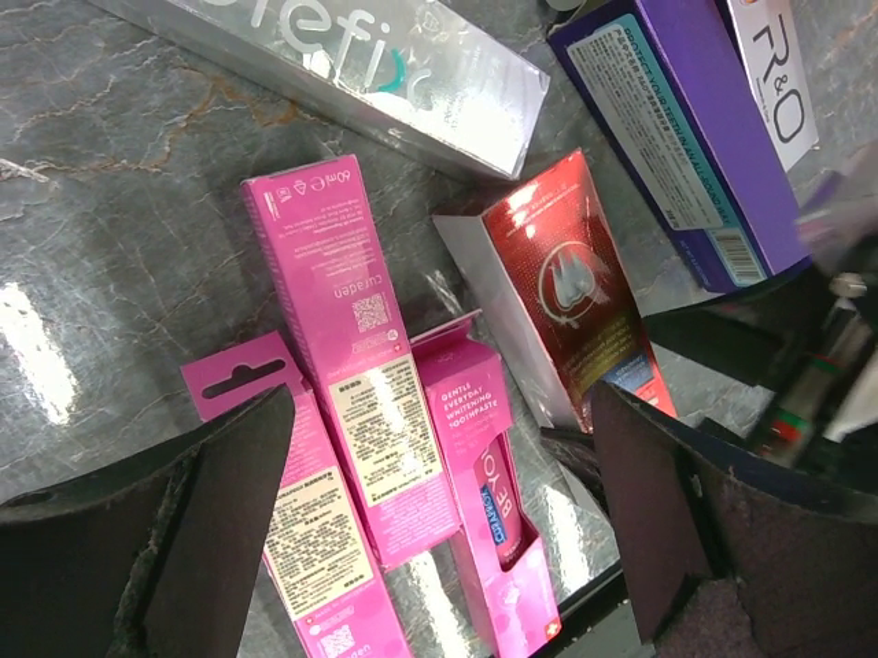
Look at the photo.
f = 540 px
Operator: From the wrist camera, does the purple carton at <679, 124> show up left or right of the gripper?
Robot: Right, no doubt.
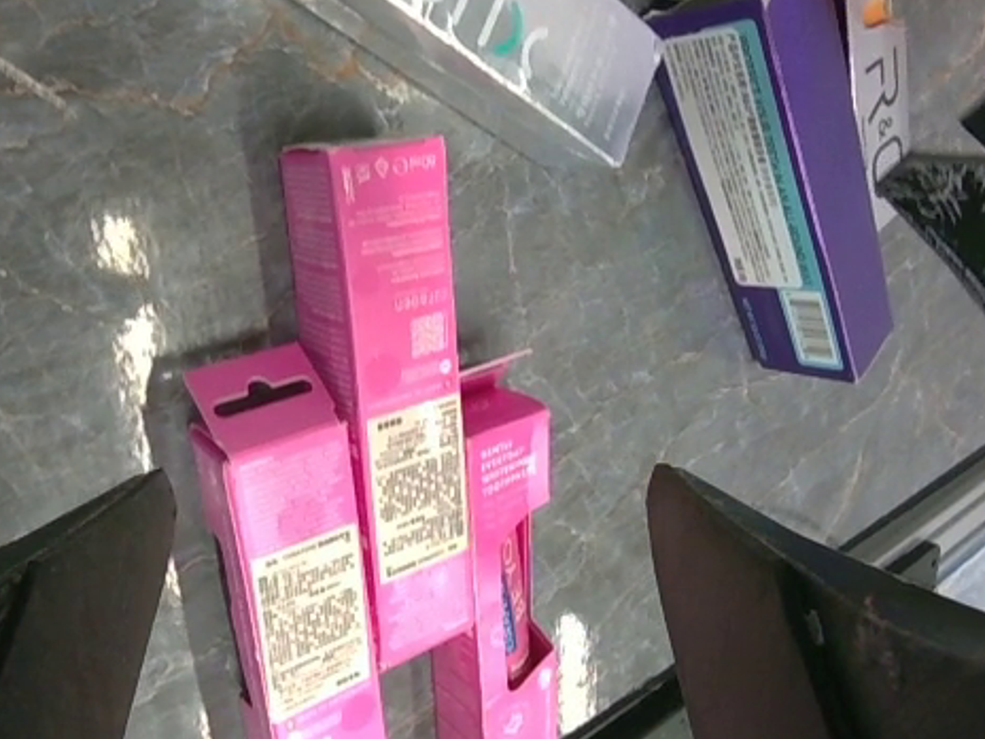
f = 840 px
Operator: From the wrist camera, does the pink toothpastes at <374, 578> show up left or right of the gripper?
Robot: Left, no doubt.
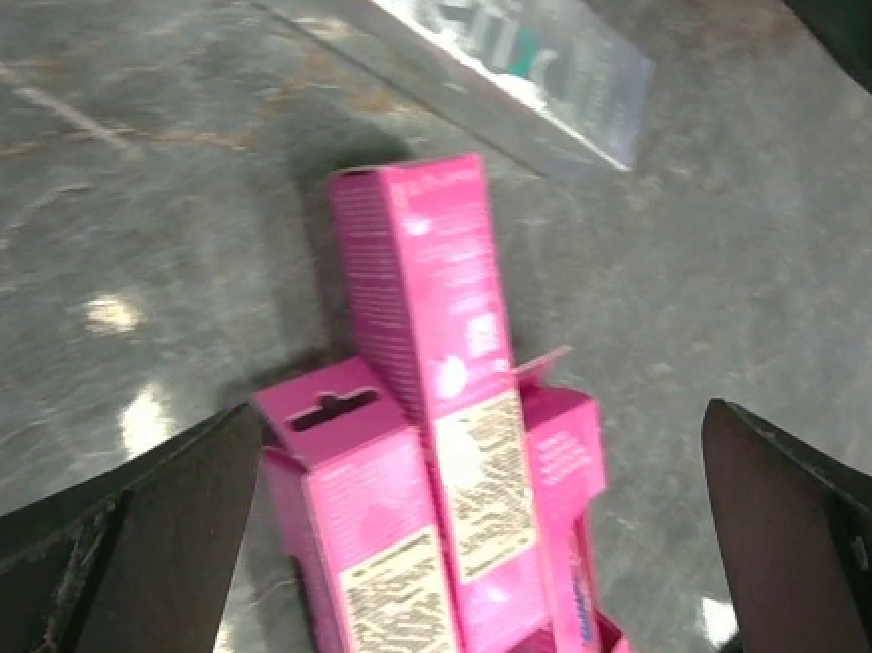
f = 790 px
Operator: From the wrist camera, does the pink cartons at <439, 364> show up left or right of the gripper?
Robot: Left, no doubt.
